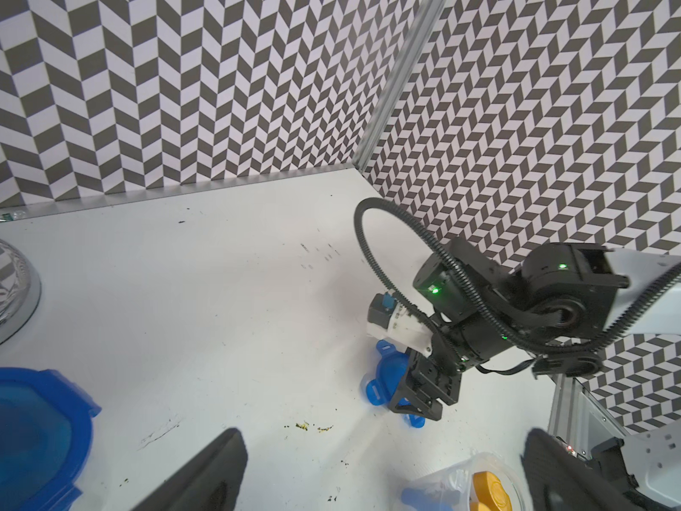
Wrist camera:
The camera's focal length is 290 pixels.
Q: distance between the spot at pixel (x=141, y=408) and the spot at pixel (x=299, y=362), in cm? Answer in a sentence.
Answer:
The actual distance between the spot at pixel (x=141, y=408) and the spot at pixel (x=299, y=362) is close to 16.7 cm.
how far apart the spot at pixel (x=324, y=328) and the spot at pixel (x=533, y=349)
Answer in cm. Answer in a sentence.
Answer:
The Euclidean distance from the spot at pixel (x=324, y=328) to the spot at pixel (x=533, y=349) measures 27.9 cm.
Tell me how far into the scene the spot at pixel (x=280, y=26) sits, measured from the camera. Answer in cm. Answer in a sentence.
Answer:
The estimated depth of the spot at pixel (x=280, y=26) from the camera is 44.8 cm.
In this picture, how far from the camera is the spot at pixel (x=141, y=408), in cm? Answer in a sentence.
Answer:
The spot at pixel (x=141, y=408) is at a depth of 29.8 cm.
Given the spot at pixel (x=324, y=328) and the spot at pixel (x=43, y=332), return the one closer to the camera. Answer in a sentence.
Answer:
Between the spot at pixel (x=324, y=328) and the spot at pixel (x=43, y=332), the one closer to the camera is the spot at pixel (x=43, y=332).
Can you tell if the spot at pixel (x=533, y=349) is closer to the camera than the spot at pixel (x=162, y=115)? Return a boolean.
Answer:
true
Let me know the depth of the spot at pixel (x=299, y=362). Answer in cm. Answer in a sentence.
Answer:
The distance between the lens and the spot at pixel (x=299, y=362) is 38.7 cm.
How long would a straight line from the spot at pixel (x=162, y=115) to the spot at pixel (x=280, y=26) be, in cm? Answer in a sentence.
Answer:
The real-world distance between the spot at pixel (x=162, y=115) and the spot at pixel (x=280, y=26) is approximately 20.5 cm.
